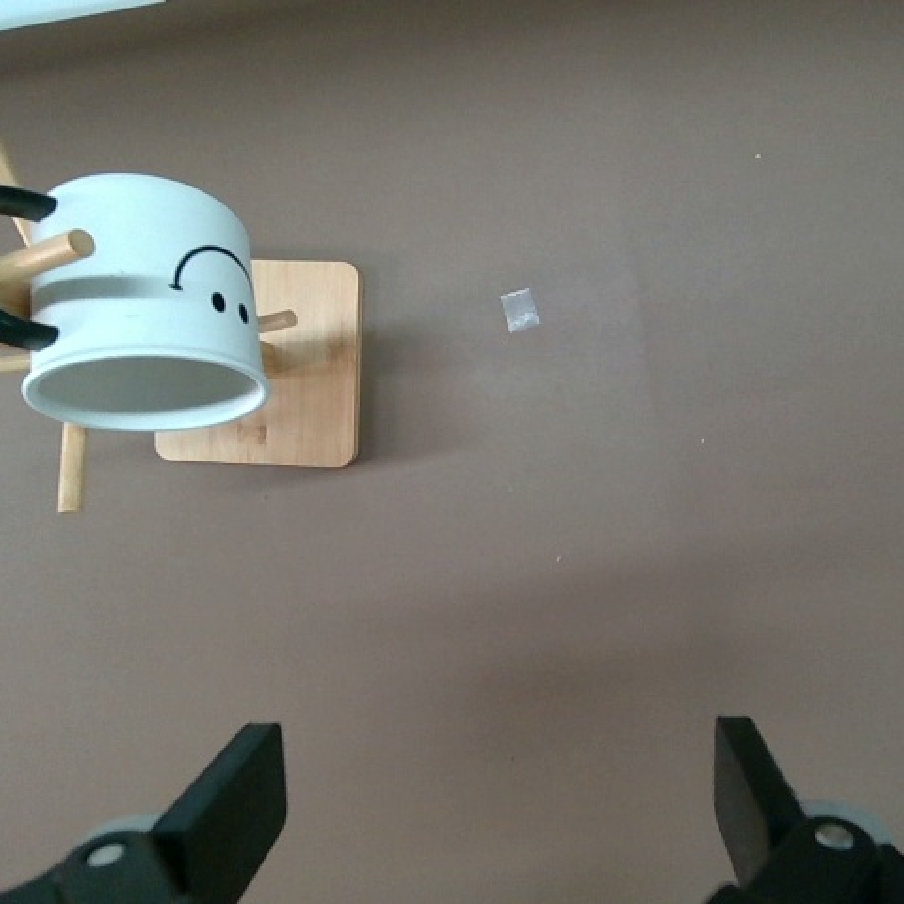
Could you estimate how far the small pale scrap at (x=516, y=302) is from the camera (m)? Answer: 0.569 metres
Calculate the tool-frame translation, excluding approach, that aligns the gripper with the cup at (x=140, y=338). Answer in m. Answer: left 0.151 metres, then up 0.099 metres
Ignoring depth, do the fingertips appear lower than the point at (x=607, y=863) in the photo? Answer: no
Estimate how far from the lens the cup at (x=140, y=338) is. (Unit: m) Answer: 0.284 metres
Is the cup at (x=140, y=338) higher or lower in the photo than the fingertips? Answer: higher
